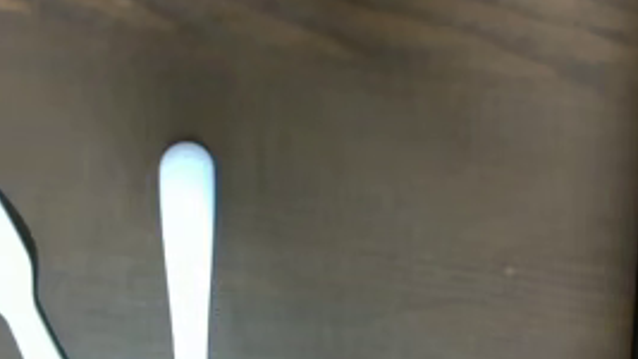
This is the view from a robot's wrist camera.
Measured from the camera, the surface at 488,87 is 34 centimetres away.
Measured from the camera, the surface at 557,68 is 34 centimetres away.
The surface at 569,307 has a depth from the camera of 33 centimetres.
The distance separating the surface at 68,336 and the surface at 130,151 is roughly 8 centimetres.
